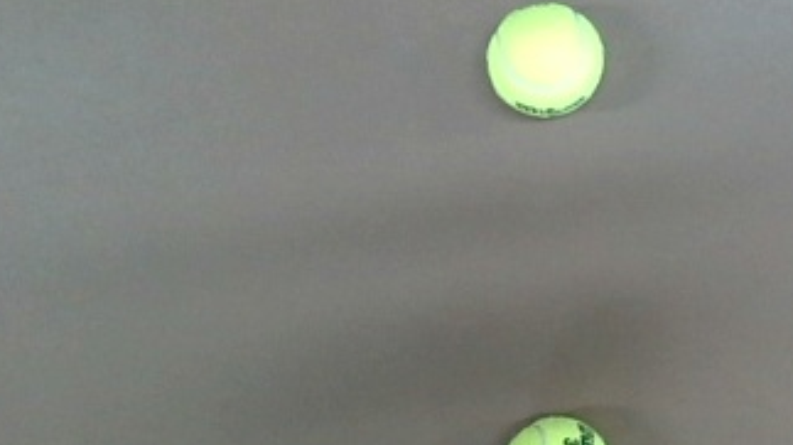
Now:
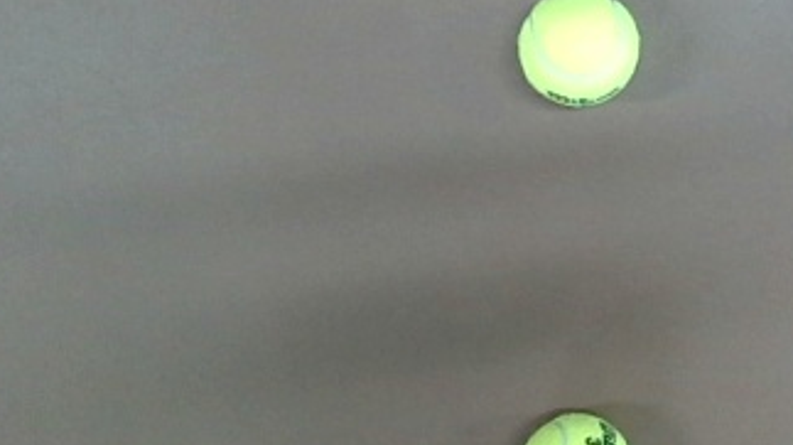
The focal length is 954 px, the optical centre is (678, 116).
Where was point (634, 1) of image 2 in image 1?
[598, 14]
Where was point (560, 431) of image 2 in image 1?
[540, 434]
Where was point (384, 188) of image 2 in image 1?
[363, 202]
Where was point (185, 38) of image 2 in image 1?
[169, 64]
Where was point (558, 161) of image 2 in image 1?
[530, 171]
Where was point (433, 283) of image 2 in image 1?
[413, 294]
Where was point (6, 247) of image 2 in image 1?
[2, 271]
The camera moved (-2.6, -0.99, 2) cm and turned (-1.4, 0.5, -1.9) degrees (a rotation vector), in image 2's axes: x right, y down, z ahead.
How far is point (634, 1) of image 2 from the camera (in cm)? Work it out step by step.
Same point in image 1: (598, 14)
Lens distortion: small
Corrected for the turn = (598, 14) rotated by (1.4, -0.5, 1.9) degrees = (593, -12)
Parallax in x = 593 − 634 = -41 px
Pixels from centre = 593 − 678 = -85 px
Depth = (focal length × move right − pixels from centre × move ahead) ÷ parallax = (954 × (-2.6) − (-85) × 2) ÷ (-41) = (-2480.4 − (-170)) ÷ (-41) = -2310.4 ÷ (-41) = 56.4 cm
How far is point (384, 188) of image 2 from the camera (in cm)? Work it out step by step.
Same point in image 1: (363, 202)
Lens distortion: small
Corrected for the turn = (363, 202) rotated by (1.4, -0.5, 1.9) degrees = (352, 168)
Parallax in x = 352 − 384 = -32 px
Pixels from centre = 352 − 678 = -326 px
Depth = (focal length × move right − pixels from centre × move ahead) ÷ parallax = (954 × (-2.6) − (-326) × 2) ÷ (-32) = (-2480.4 − (-652)) ÷ (-32) = -1828.4 ÷ (-32) = 57.1 cm
